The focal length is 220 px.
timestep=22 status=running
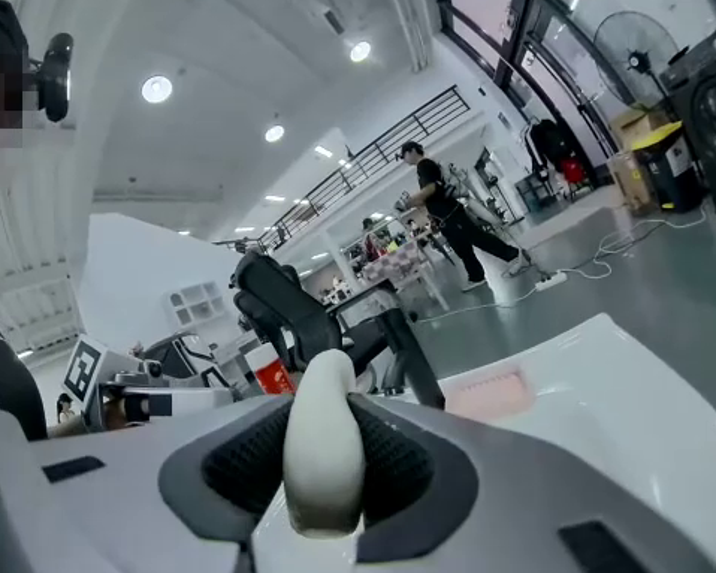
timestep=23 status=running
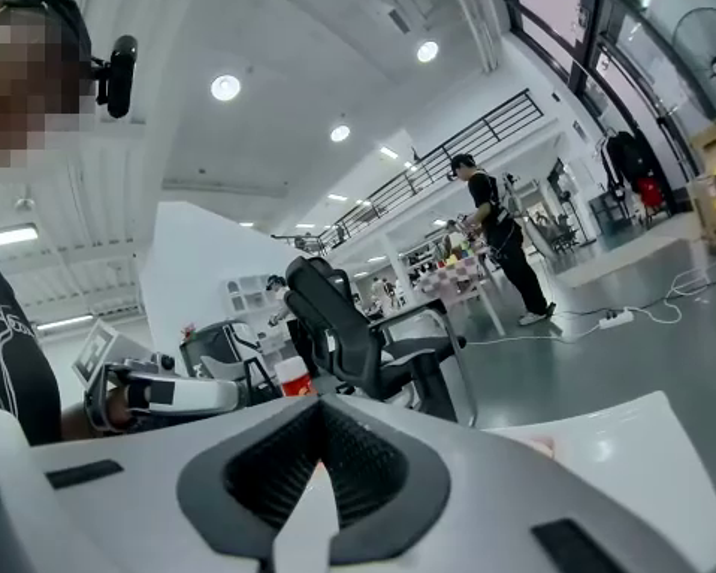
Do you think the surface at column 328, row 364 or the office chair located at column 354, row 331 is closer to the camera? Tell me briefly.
The office chair located at column 354, row 331 sits closer.

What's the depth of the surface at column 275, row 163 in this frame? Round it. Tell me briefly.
Looks like 5.5 meters.

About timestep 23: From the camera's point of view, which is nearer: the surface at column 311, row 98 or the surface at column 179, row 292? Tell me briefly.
Closer: the surface at column 179, row 292

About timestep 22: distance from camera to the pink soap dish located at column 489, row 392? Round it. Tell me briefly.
Close to 0.3 meters.

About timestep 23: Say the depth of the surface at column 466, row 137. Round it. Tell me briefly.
About 4.6 meters.

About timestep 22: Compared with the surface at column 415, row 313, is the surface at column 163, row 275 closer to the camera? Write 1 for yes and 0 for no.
0

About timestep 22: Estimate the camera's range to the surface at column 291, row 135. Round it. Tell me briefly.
Roughly 5.3 meters from the viewpoint.

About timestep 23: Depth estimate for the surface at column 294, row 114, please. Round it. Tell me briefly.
Roughly 4.4 meters from the viewpoint.

